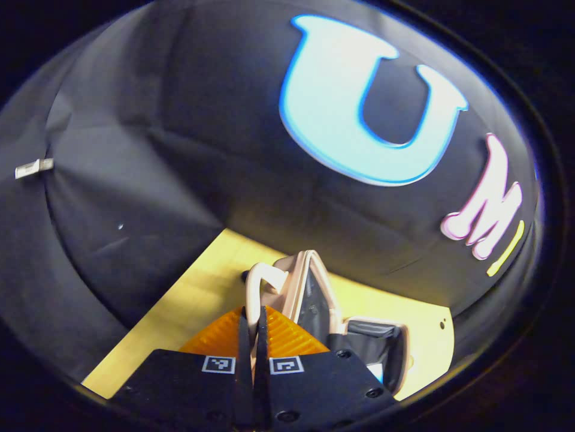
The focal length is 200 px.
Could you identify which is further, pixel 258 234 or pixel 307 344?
pixel 258 234

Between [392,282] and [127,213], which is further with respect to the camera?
[392,282]

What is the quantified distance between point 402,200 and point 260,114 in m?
0.283

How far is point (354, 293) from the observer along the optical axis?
1.760 ft

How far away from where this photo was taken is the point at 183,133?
0.300m

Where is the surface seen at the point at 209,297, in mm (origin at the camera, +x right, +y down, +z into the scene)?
(-167, 205, 369)

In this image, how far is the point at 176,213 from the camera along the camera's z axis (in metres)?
0.466

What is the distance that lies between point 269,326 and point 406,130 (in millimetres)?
306

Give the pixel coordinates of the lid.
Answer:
(312, 288)

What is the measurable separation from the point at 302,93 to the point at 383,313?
661 mm

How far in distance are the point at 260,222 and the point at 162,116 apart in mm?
349

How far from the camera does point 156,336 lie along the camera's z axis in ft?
0.761

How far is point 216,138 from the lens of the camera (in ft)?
0.988

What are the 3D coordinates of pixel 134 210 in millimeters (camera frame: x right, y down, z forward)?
(-389, -19, 386)

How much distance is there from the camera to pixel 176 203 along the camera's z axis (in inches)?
17.66

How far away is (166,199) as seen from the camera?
426mm

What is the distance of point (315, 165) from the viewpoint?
0.298m

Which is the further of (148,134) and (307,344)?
(148,134)
